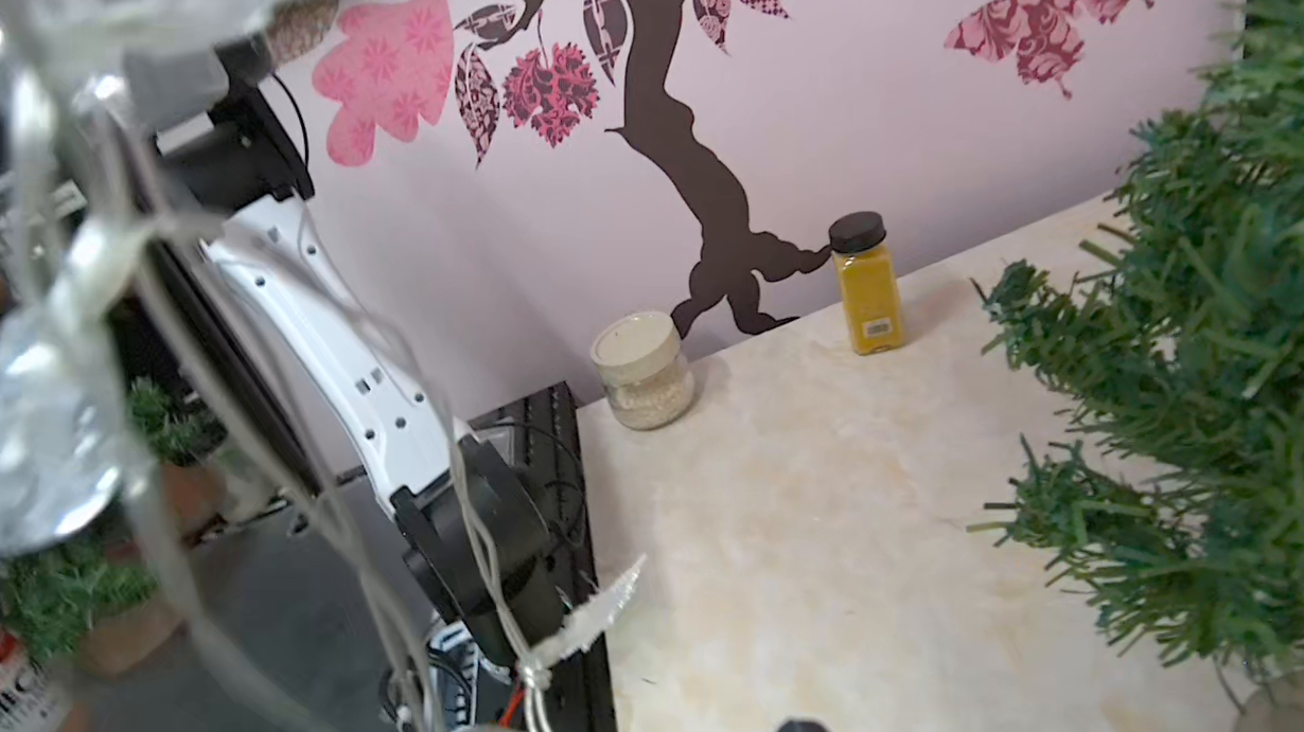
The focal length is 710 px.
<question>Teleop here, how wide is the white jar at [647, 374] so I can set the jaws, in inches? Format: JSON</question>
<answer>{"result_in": 3}</answer>
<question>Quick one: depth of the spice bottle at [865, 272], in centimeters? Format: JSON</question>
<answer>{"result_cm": 58}</answer>
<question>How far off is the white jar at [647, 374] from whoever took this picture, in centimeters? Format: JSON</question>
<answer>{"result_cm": 62}</answer>
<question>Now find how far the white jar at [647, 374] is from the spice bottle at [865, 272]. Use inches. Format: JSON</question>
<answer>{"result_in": 8}</answer>
